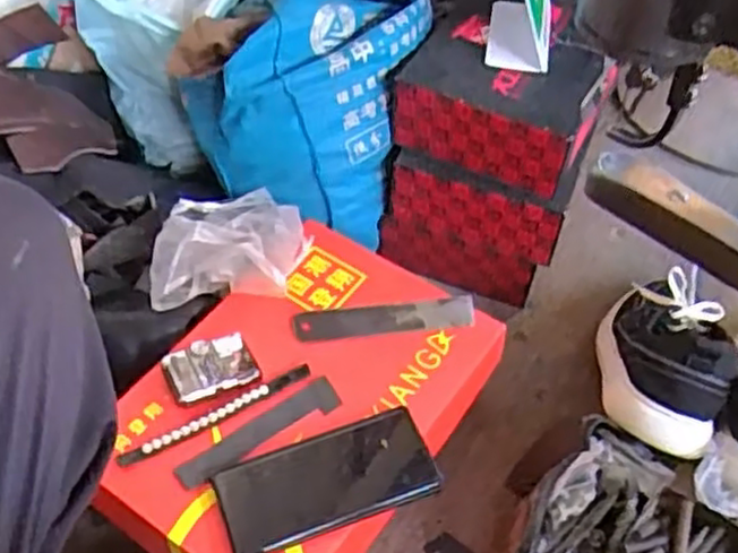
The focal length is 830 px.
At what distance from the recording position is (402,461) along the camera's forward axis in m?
0.617

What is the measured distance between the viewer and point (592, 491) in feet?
2.002

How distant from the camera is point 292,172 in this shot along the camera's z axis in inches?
29.76

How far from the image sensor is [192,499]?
60.3cm

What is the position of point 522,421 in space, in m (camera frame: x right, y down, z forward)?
(0.145, 0.137, 0.788)

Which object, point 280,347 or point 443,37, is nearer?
point 280,347

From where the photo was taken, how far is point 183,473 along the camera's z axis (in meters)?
0.611

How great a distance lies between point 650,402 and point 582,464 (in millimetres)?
94

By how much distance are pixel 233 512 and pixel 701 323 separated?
0.423 meters

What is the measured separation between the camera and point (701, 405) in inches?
25.17

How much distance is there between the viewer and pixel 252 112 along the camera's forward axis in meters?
0.716

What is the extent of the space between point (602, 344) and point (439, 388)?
0.188 meters

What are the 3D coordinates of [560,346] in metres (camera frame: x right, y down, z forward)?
(0.195, 0.071, 0.848)

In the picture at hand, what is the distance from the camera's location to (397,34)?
2.425 ft

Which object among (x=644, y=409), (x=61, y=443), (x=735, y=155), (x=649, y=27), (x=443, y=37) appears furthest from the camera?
(x=735, y=155)

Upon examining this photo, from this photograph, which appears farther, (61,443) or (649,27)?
(61,443)

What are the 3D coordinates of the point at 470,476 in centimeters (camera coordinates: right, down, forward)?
(9.2, 18.1, 75.1)

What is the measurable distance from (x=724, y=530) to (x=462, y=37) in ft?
1.524

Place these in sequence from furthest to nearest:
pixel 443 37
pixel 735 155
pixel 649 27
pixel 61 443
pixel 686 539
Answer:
1. pixel 735 155
2. pixel 443 37
3. pixel 686 539
4. pixel 61 443
5. pixel 649 27

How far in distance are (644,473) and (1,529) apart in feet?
1.558

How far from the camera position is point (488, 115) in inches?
28.11

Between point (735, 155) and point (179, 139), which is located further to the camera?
point (735, 155)

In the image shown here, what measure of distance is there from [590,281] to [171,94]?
47.5cm
